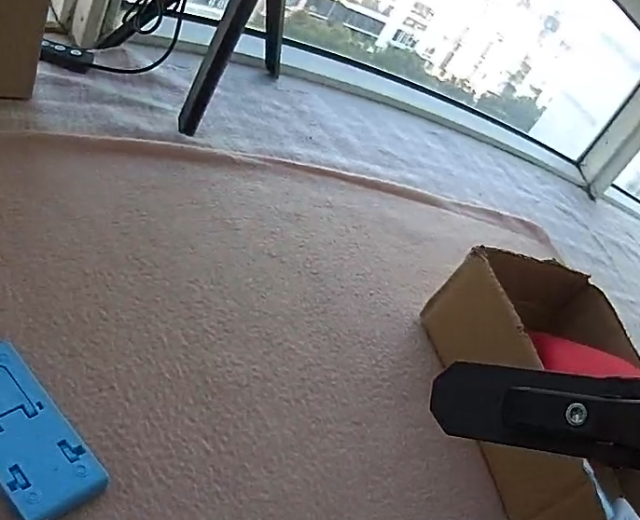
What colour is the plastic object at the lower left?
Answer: The plastic object at the lower left is blue.
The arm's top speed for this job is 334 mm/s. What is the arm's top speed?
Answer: 334 mm/s
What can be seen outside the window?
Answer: There are pale buildings and green trees outside the window.
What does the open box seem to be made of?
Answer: The open box seems to be made of brown cardboard.
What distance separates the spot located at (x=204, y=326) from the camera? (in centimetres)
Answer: 26.2
